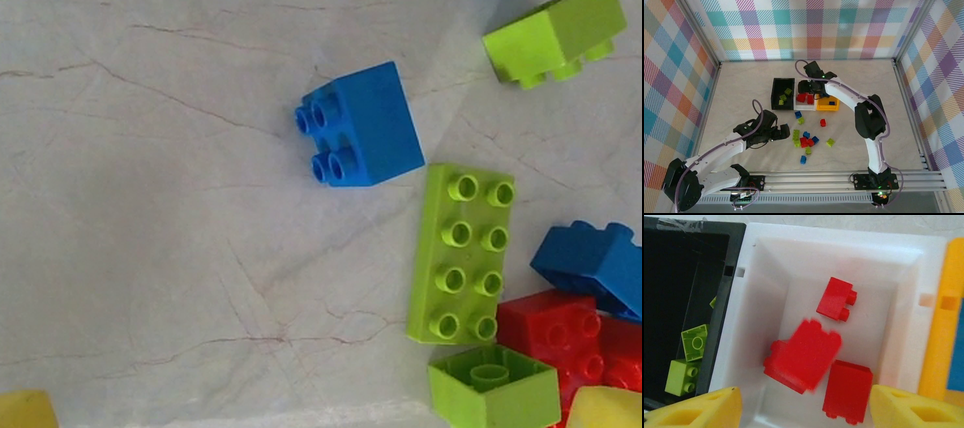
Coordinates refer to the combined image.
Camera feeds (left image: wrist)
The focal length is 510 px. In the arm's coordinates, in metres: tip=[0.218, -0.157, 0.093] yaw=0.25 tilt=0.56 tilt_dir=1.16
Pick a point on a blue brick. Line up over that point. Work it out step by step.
Blue brick: pixel (360, 123)
Spot straight below the gripper: (223, 327)
Offset right in the image ≈ 0.032 m
Offset up in the image ≈ 0.061 m
Image right, in the arm's axes = (cos(yaw), sin(yaw)) = (cos(0.25), sin(0.25)) = (0.969, 0.247)
Image up, in the arm's axes = (-sin(yaw), cos(yaw)) = (-0.247, 0.969)
Move = offset right × image right + offset up × image up = 0.032 × (0.969, 0.247) + 0.061 × (-0.247, 0.969) = (0.016, 0.067) m
Goal = tip + move = (0.218, -0.157) + (0.016, 0.067) = (0.234, -0.090) m
Length of the move = √(0.016² + 0.067²) = 0.069 m
Lined up before moving (within 0.02 m)? 0.069 ≥ 0.02, so no
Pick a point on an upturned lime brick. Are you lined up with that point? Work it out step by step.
Upturned lime brick: pixel (495, 392)
Spot straight below the gripper: (223, 327)
Offset right in the image ≈ 0.080 m
Offset up in the image ≈ -0.022 m
Image right, in the arm's axes = (cos(yaw), sin(yaw)) = (cos(0.25), sin(0.25)) = (0.969, 0.247)
Image up, in the arm's axes = (-sin(yaw), cos(yaw)) = (-0.247, 0.969)
Move = offset right × image right + offset up × image up = 0.080 × (0.969, 0.247) + (-0.022) × (-0.247, 0.969) = (0.083, -0.002) m
Goal = tip + move = (0.218, -0.157) + (0.083, -0.002) = (0.301, -0.159) m
Length of the move = √(0.083² + (-0.002)²) = 0.083 m
Lined up (within 0.02 m)? 0.083 ≥ 0.02, so no
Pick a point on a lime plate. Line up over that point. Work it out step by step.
Lime plate: pixel (461, 255)
Spot straight below the gripper: (223, 327)
Offset right in the image ≈ 0.082 m
Offset up in the image ≈ 0.020 m
Image right, in the arm's axes = (cos(yaw), sin(yaw)) = (cos(0.25), sin(0.25)) = (0.969, 0.247)
Image up, in the arm's axes = (-sin(yaw), cos(yaw)) = (-0.247, 0.969)
Move = offset right × image right + offset up × image up = 0.082 × (0.969, 0.247) + 0.020 × (-0.247, 0.969) = (0.075, 0.040) m
Goal = tip + move = (0.218, -0.157) + (0.075, 0.040) = (0.293, -0.117) m
Length of the move = √(0.075² + 0.040²) = 0.085 m
Lined up before moving (within 0.02 m)? 0.085 ≥ 0.02, so no
